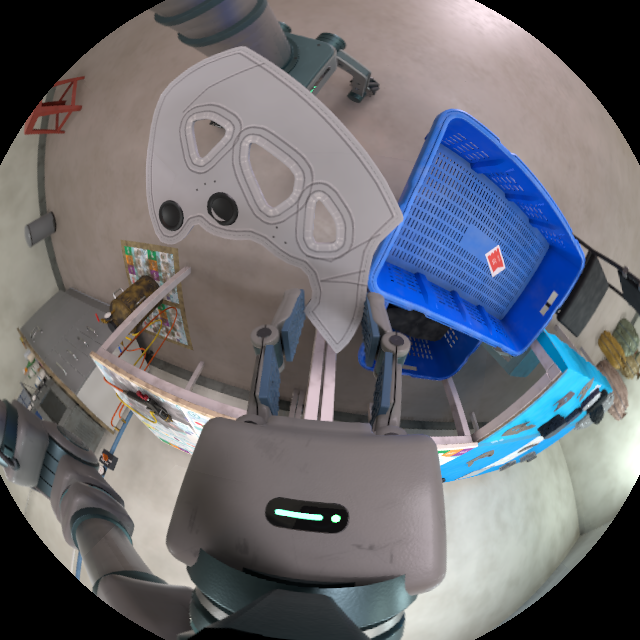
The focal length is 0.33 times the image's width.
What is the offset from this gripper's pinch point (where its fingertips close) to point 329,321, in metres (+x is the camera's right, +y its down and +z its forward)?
(-0.001, 0.003, 0.012)

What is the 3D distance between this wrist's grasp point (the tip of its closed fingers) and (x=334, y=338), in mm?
24

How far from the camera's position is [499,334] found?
53.7 cm

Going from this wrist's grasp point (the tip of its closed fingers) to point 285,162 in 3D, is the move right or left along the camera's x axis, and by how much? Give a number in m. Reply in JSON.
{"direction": "left", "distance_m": 0.026}

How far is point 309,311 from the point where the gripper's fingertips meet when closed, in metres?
0.019

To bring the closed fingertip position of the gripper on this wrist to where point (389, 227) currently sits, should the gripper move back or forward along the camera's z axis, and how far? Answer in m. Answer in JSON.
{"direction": "back", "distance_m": 0.029}

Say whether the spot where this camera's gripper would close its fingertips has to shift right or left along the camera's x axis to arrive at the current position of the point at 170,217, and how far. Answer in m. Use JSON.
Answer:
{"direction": "left", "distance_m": 0.107}

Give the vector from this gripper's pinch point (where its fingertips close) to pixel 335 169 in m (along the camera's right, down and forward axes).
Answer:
(0.000, -0.076, -0.045)

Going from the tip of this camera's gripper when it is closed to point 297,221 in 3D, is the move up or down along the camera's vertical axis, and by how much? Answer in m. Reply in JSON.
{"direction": "up", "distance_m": 0.054}

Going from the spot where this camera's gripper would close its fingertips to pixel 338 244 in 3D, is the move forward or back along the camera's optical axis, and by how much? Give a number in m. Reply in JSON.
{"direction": "back", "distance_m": 0.018}

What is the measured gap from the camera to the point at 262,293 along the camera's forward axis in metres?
1.133

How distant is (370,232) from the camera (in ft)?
0.364

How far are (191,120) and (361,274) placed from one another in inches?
5.77

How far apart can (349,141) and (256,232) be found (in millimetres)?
74

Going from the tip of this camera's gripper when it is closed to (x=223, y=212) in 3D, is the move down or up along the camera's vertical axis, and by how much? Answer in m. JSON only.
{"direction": "up", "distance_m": 0.063}

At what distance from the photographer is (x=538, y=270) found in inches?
18.29

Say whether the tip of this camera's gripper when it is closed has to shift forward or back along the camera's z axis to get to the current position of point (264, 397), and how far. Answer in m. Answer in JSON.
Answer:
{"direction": "back", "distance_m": 0.060}

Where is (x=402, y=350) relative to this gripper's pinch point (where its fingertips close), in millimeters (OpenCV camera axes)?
(30, 16, -42)

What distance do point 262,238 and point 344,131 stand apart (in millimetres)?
78

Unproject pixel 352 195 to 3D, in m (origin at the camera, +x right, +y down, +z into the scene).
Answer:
(0.017, -0.066, 0.100)
